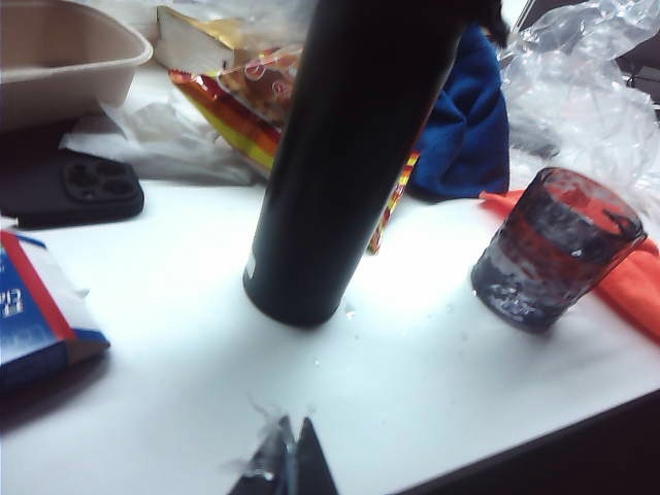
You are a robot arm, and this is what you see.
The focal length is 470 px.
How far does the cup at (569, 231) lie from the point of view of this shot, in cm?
Around 29.7 centimeters

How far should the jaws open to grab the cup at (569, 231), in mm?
Around 73 millimeters

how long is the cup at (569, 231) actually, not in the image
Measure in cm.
Around 12.0 centimeters

